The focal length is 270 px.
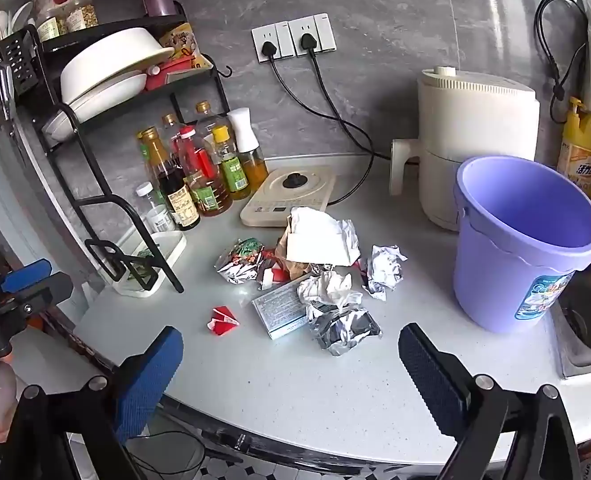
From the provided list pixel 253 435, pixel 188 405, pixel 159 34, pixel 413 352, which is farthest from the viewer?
pixel 159 34

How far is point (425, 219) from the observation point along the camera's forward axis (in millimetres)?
456

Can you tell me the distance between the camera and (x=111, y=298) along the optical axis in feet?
1.547

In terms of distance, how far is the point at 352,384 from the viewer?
27.3 centimetres

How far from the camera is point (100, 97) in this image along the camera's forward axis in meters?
0.278

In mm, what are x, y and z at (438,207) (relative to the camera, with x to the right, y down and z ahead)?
(236, -55, 403)

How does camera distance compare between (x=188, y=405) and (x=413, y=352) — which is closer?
(x=413, y=352)

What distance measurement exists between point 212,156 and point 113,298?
0.384 metres

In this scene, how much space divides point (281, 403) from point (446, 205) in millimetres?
372

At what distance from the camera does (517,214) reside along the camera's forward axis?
285mm

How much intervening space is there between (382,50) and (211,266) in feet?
1.808

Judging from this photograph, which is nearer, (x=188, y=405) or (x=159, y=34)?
(x=188, y=405)

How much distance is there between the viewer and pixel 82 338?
1.301 feet

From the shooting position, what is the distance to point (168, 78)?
0.404 metres

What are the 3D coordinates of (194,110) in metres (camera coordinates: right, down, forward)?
(-0.268, -0.348, 0.638)

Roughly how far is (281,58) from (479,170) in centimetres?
46.4

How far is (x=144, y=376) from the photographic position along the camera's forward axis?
69 millimetres

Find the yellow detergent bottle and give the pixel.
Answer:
(581, 143)

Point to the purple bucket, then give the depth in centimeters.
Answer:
(521, 246), 16.6 centimeters
